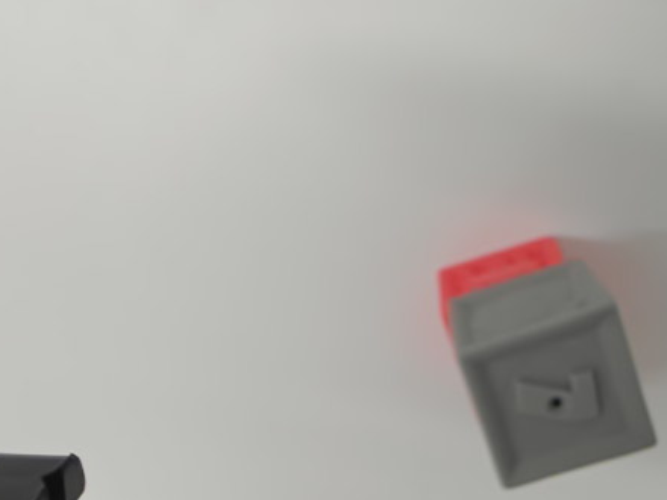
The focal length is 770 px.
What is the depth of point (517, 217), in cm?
34.3
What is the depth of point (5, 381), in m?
0.373
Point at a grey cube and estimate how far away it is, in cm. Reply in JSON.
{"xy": [538, 337], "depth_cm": 24.8}
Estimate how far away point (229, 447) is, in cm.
38.3
